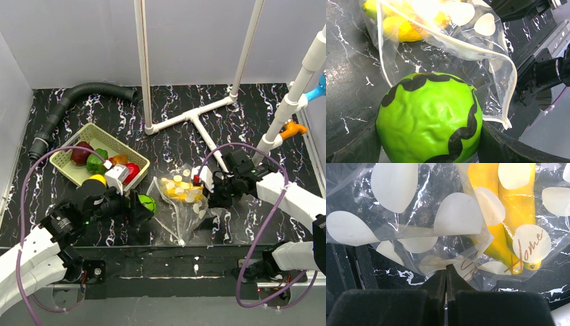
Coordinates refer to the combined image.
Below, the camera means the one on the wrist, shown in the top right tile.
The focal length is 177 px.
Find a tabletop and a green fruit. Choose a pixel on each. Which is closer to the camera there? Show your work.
Tabletop: at (331, 82), depth ≈ 22.6 cm
Green fruit: at (429, 123), depth ≈ 9.8 cm
Depths: 9.8 < 22.6
Closer to the camera: green fruit
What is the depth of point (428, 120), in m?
0.099
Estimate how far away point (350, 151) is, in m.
0.084
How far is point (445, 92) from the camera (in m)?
0.107
